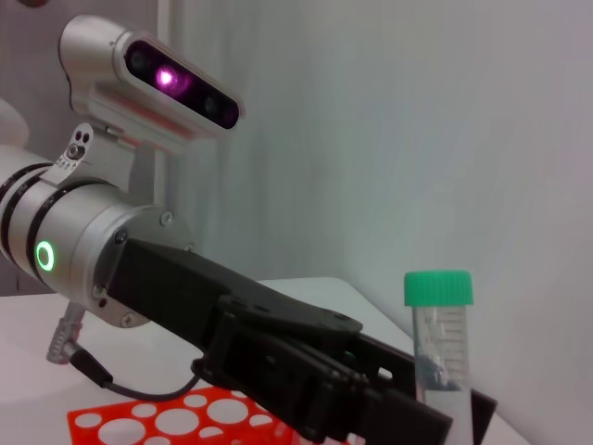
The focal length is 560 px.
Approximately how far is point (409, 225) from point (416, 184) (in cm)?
4.9

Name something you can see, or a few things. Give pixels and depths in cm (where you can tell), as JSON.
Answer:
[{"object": "upright tube", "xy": [437, 333]}, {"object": "rack", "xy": [166, 423], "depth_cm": 45.6}]

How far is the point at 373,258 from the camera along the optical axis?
70.9cm

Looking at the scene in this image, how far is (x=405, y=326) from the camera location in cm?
66.6

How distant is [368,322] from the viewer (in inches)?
26.53

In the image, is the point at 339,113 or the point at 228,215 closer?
the point at 339,113

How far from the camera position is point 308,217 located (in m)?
0.845

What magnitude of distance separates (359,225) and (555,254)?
0.287 meters

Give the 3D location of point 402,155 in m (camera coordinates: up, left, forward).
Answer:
(0.080, -0.116, 0.654)

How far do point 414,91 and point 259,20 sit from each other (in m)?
0.427

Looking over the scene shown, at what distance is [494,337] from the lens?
548mm

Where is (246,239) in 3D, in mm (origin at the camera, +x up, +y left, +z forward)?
(-29, 104, 1039)

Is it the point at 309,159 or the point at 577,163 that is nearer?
the point at 577,163

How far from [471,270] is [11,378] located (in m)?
0.436

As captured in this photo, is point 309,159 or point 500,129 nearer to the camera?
point 500,129

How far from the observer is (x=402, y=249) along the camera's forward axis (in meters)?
0.660

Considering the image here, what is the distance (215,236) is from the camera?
117.3 cm

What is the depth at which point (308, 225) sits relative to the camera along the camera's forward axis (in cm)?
84.6
